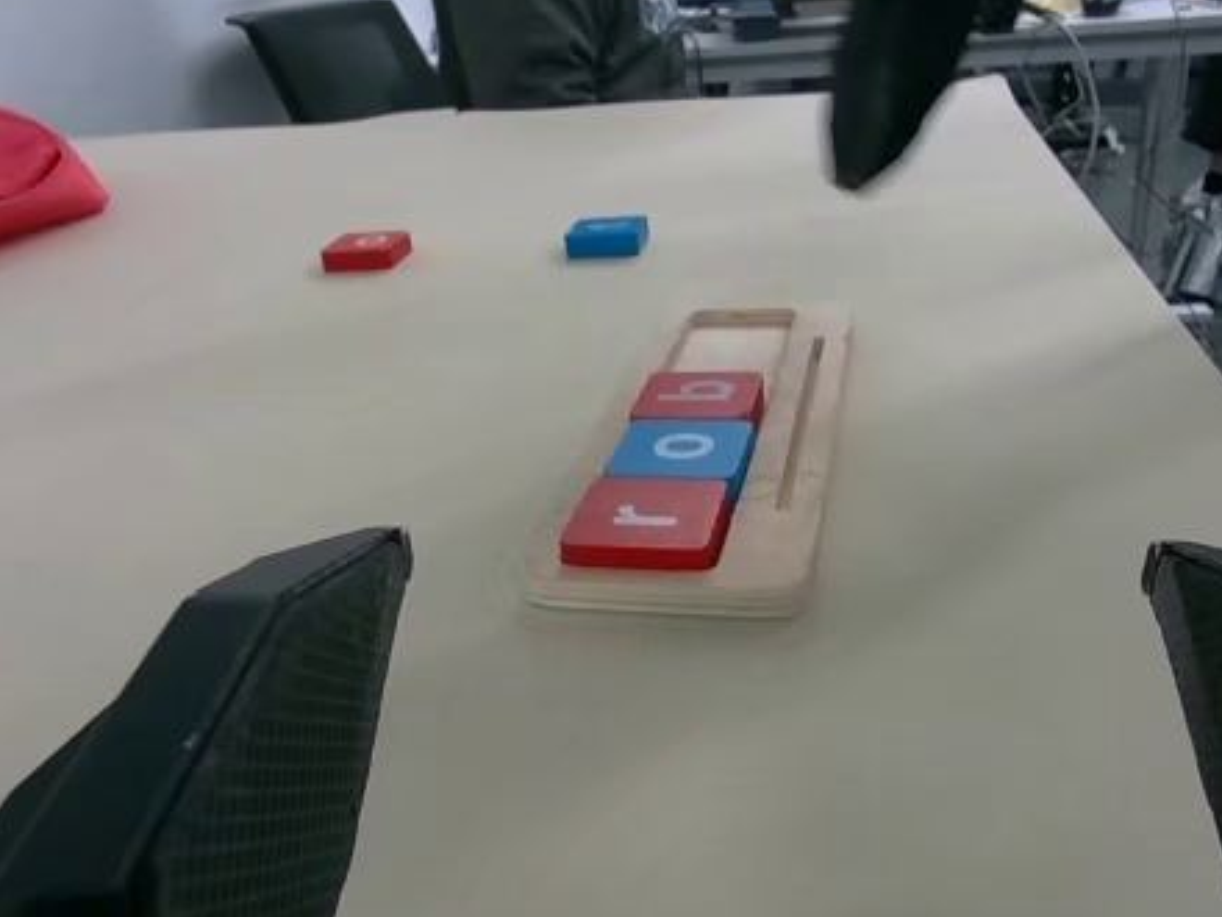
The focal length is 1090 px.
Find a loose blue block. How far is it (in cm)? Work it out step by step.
Location: (604, 237)
Endpoints: (565, 237), (648, 237)
Span in pixels = 648 - 565 = 83 px
Real span ≈ 3.3 cm
Depth = focal length · real span / span in pixels = 1090 · 3.3 / 83 = 43.3 cm
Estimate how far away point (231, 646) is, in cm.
6.9
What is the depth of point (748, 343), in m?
0.312
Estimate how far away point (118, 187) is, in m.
0.635
